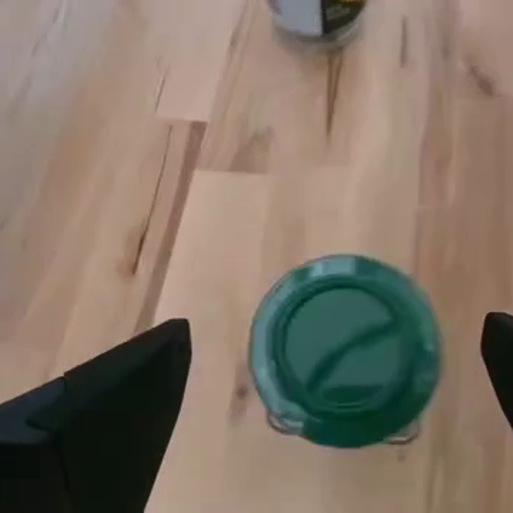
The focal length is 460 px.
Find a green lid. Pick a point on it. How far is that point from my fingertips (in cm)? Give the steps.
Where the fingertips would meet: pixel (338, 342), depth ≈ 11.0 cm
Green lid: pixel (344, 329), depth ≈ 10.6 cm
Ahead = object depth − fingertip depth = 10.6 − 11.0 = -0.4 cm
Right of the fingertips ≈ 0.1 cm
Down from the fingertips ≈ -0.3 cm
Distance = √(ahead² + right² + down²) = √((-0.4)² + 0.1² + (-0.3)²) = 0.5 cm
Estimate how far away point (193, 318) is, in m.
0.223
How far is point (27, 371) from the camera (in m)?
0.223
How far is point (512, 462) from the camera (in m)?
0.187
